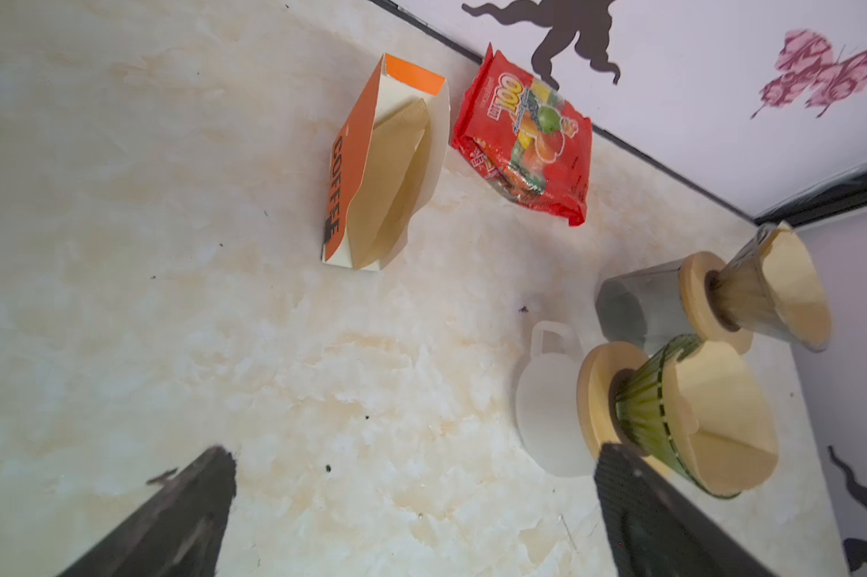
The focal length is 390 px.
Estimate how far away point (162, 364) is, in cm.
25.6
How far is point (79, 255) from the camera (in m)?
0.254
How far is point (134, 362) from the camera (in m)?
0.250
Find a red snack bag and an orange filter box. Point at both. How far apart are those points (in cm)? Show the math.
Red snack bag: at (523, 134), depth ~ 42.4 cm
Orange filter box: at (391, 141), depth ~ 28.3 cm
Offset across the image ~ 14.3 cm
Depth offset = 42.4 - 28.3 = 14.1 cm
Total distance = sqrt(offset across the image**2 + depth offset**2) = sqrt(14.3**2 + 14.1**2) = 20.1 cm
